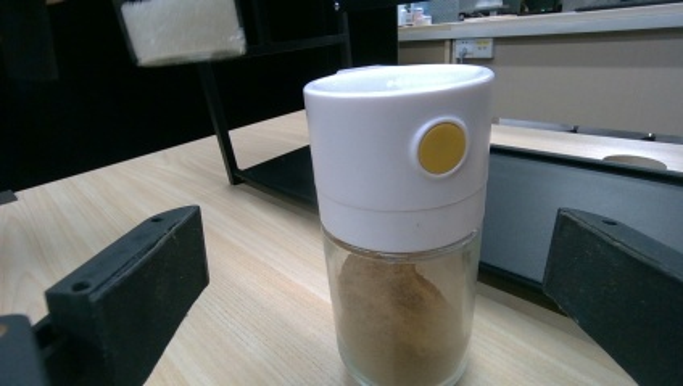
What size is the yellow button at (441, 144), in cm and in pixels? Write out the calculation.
Actual size: about 1.5 cm
Edge pixels: (441, 123), (441, 172)
Size in the image = 172 - 123 = 49 px
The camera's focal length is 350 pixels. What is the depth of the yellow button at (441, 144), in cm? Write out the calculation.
Distance from the camera = focal length * actual size / size in the image = 350 * 1.5 / 49 = 10.7 cm
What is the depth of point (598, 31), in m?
1.27
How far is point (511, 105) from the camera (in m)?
1.59
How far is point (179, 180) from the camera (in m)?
0.42
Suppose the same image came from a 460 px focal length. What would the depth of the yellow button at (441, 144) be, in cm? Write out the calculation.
Distance from the camera = focal length * actual size / size in the image = 460 * 1.5 / 49 = 14.1 cm
